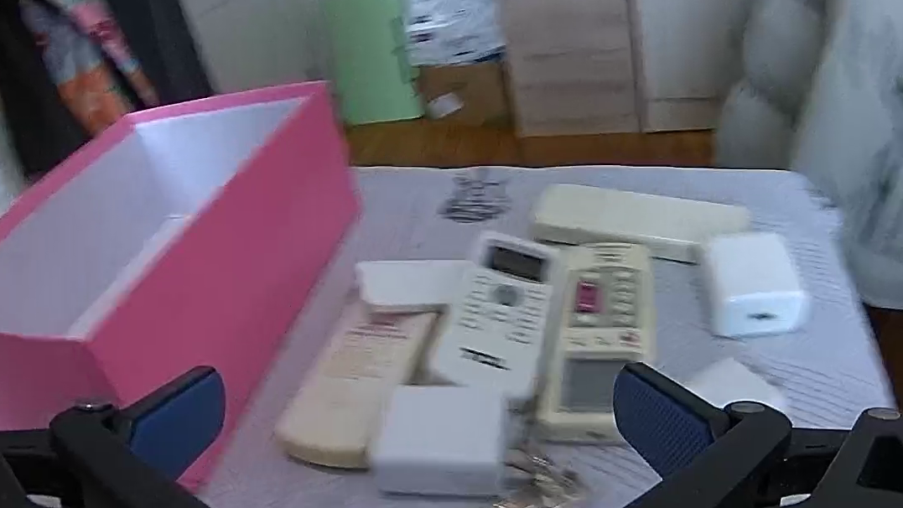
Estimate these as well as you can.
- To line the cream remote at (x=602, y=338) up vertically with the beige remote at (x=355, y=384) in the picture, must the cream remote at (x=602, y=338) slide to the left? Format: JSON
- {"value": "yes"}
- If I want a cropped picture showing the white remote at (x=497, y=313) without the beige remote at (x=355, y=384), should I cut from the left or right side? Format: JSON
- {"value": "left"}
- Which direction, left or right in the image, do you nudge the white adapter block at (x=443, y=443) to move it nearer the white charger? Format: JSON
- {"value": "right"}
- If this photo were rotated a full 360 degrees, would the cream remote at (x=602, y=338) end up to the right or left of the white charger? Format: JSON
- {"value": "left"}
